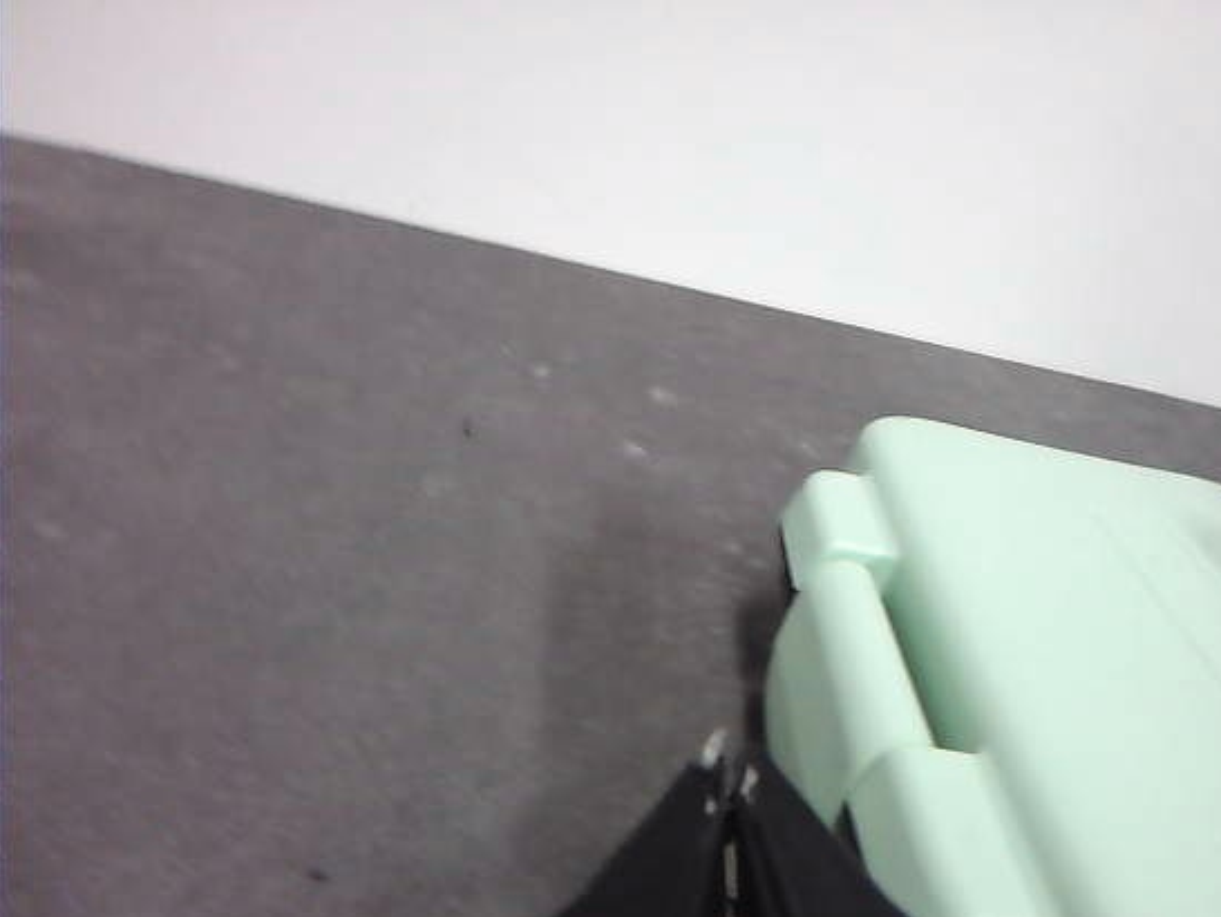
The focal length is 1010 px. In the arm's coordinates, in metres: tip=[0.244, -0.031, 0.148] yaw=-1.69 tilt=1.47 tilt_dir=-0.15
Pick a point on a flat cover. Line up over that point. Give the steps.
Flat cover: at (1117, 716)
Where the gripper would land: below the image
Error right in the image ≈ 0.098 m
Error up in the image ≈ 0.090 m
Image right, in the arm's axes = (cos(yaw), sin(yaw)) = (cos(-1.69), sin(-1.69)) = (-0.119, -0.993)
Image up, in the arm's axes = (-sin(yaw), cos(yaw)) = (0.993, -0.119)
Move = error right × image right + error up × image up = 0.098 × (-0.119, -0.993) + 0.090 × (0.993, -0.119) = (0.078, -0.108) m
Target = tip + move = (0.244, -0.031) + (0.078, -0.108) = (0.322, -0.139) m
Distance to move = √(0.078² + (-0.108)²) = 0.133 m
Already lined up (within 0.02 m)? 0.133 ≥ 0.02, so no
